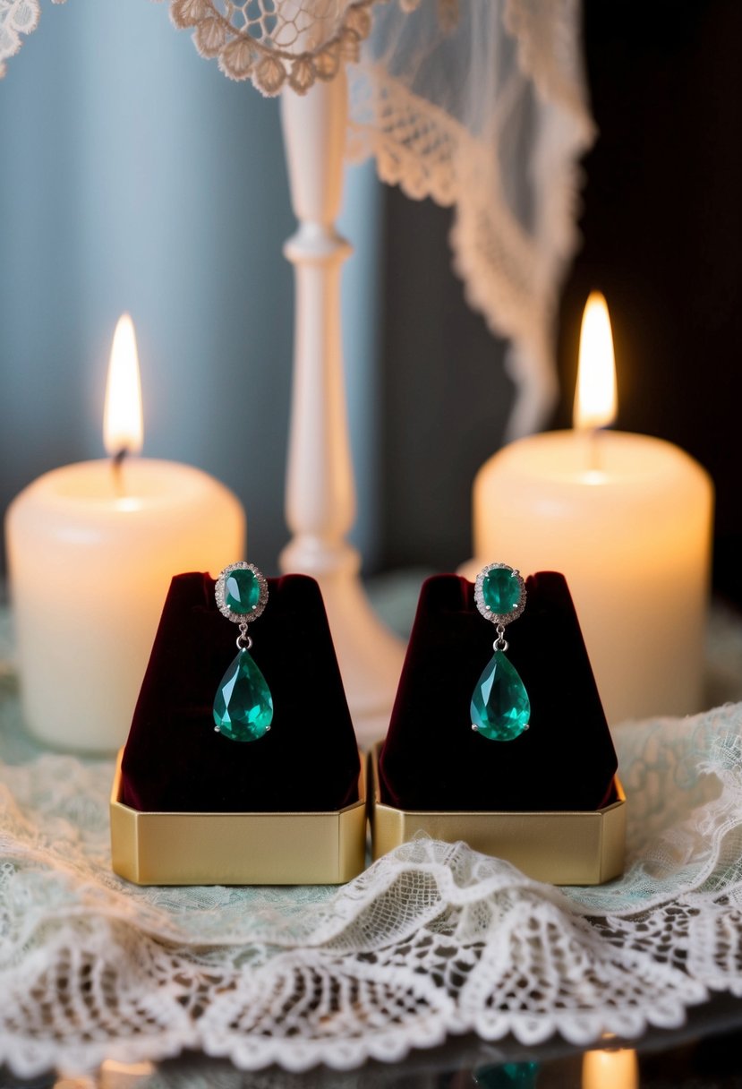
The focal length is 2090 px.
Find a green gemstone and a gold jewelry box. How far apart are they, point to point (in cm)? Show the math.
Green gemstone: pixel (243, 701), depth ≈ 42.4 cm
Gold jewelry box: pixel (238, 844), depth ≈ 43.5 cm
Gap across the image ≈ 3.1 cm
Depth gap = 43.5 − 42.4 = 1.1 cm
Distance = √(gap across the image² + depth gap²) = √(3.1² + 1.1²) = 3.3 cm
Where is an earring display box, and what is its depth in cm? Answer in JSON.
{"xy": [243, 779], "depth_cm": 43.0}
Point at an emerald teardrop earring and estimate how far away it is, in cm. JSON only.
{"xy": [500, 674], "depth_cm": 42.5}
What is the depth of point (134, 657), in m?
0.504
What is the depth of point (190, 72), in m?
0.629
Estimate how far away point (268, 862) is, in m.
0.438
